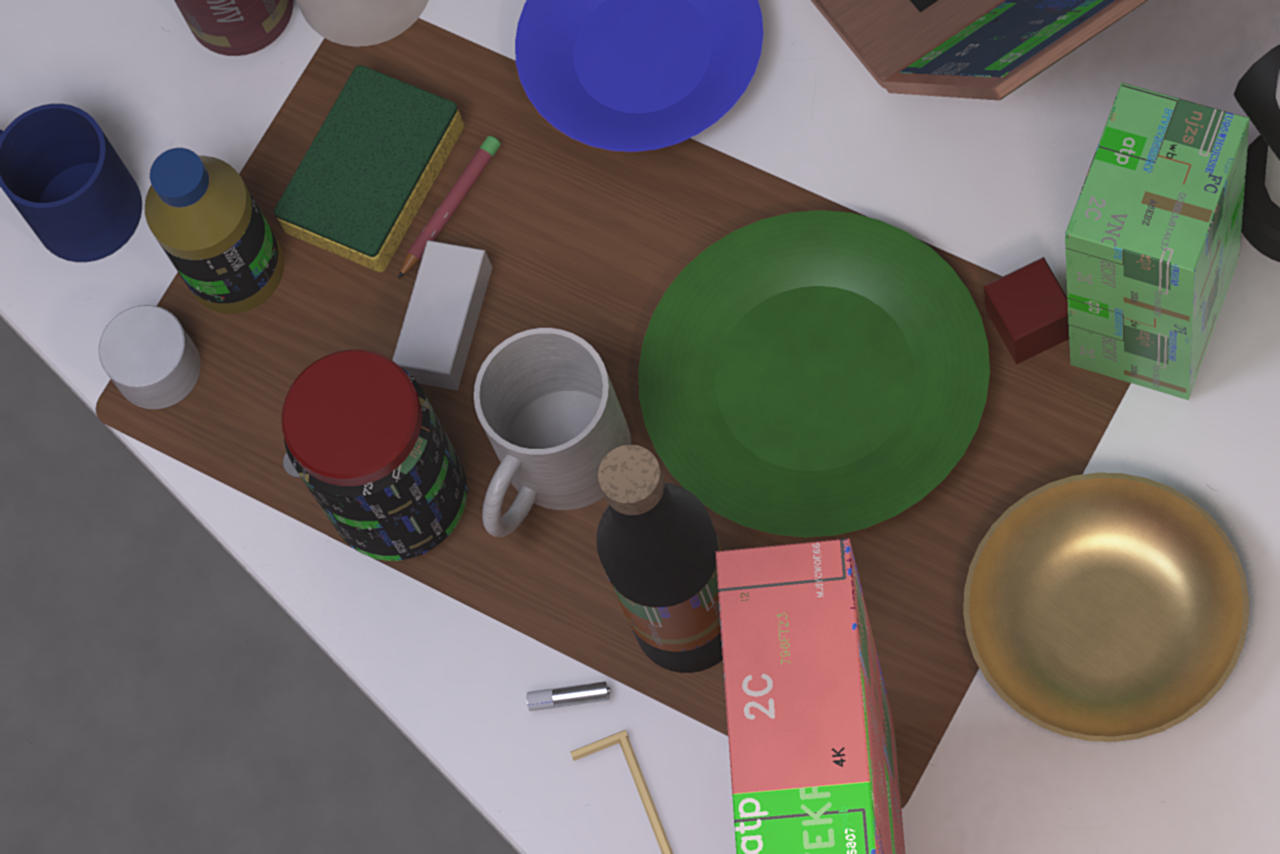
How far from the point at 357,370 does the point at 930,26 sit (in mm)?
407

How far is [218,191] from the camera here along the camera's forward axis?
1.81 meters

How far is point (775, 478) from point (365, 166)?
304 mm

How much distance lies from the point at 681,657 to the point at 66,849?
3.681ft

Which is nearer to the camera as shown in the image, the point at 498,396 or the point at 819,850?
the point at 819,850

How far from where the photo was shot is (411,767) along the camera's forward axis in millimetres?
2722

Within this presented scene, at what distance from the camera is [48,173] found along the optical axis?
6.359ft

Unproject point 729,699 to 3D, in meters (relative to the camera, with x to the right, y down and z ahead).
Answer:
(0.040, 0.121, 1.457)

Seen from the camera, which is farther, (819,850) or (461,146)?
(461,146)

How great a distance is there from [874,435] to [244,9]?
446mm

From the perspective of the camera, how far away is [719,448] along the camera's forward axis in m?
1.82

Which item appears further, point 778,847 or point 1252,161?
point 1252,161

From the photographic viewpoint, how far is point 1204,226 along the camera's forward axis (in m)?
1.65

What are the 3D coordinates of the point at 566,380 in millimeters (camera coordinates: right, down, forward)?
(-41, -26, 1836)

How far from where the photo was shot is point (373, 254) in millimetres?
1874

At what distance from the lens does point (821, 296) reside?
6.071ft

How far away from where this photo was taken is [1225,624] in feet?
5.69

